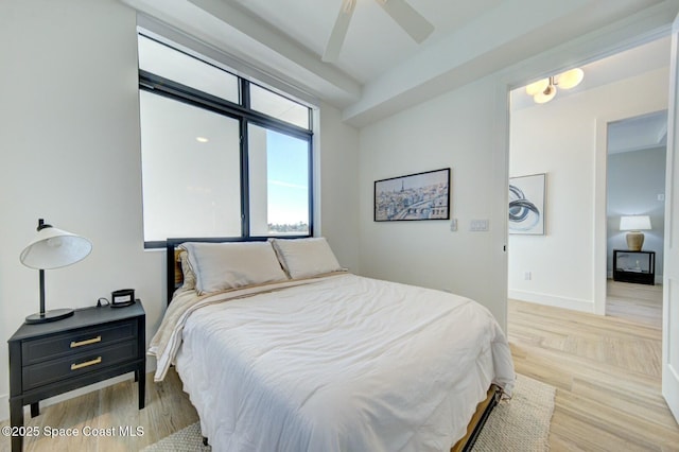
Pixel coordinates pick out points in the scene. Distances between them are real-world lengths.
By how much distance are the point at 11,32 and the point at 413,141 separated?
3343mm

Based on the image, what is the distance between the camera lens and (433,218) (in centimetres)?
293

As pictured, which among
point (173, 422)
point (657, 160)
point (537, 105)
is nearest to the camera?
point (173, 422)

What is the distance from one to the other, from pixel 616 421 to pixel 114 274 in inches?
136

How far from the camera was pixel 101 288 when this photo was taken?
1797 millimetres

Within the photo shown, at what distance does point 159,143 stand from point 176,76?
643 mm

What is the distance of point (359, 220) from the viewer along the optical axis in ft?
12.5

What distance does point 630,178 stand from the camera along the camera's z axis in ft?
17.1

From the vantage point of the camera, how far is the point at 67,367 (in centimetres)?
138

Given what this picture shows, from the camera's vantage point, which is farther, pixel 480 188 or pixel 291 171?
pixel 291 171

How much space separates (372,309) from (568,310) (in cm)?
351

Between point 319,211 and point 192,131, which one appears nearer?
point 192,131

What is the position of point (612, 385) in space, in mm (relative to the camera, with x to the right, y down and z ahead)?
(2007, 1173, 1831)

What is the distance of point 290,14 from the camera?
2123mm

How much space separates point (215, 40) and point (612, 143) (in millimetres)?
7117

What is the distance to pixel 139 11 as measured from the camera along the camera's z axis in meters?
1.93

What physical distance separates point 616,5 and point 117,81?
11.7ft

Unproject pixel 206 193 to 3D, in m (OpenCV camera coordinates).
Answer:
(-1.29, -0.31, 2.42)

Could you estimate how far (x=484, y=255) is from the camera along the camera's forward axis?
8.32ft

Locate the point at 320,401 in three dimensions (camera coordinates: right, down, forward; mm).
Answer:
(-54, 507, 719)

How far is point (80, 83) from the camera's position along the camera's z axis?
172 centimetres

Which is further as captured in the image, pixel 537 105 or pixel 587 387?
pixel 537 105

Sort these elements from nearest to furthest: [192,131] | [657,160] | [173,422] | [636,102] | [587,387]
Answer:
1. [173,422]
2. [587,387]
3. [192,131]
4. [636,102]
5. [657,160]
